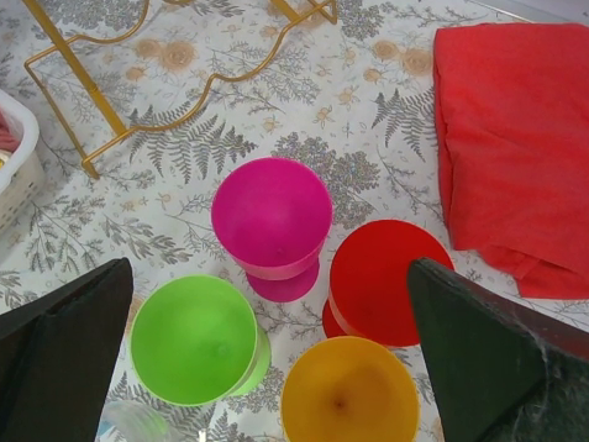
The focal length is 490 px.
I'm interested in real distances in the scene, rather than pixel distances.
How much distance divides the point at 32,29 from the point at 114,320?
0.621 metres

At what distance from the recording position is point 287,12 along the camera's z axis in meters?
0.586

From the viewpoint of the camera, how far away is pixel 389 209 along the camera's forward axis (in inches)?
20.15

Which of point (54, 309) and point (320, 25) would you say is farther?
point (320, 25)

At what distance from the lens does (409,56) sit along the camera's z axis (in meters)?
0.574

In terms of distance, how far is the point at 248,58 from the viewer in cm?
57.8

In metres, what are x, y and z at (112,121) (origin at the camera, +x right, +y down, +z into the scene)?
(-0.193, -0.106, 0.502)

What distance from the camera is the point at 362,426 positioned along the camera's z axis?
1.181 ft

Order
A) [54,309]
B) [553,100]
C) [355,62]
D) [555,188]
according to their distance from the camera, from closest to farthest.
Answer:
[54,309], [555,188], [553,100], [355,62]

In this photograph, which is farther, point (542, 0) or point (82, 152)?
point (542, 0)

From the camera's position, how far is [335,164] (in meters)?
0.530

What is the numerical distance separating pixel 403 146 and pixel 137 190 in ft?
0.973

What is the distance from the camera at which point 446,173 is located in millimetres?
512

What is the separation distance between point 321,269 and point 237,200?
15.3 centimetres

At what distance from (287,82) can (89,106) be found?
238 millimetres

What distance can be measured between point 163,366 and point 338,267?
5.35 inches

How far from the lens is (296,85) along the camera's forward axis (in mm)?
564

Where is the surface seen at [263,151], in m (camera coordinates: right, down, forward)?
(-0.035, -0.078, 0.537)

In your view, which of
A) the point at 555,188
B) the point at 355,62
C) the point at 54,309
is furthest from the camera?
the point at 355,62

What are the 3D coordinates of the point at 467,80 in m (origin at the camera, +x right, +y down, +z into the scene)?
(0.188, -0.153, 0.529)

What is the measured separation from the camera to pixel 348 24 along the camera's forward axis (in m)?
0.592

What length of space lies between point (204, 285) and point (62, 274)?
0.244m

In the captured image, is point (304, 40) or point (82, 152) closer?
point (82, 152)
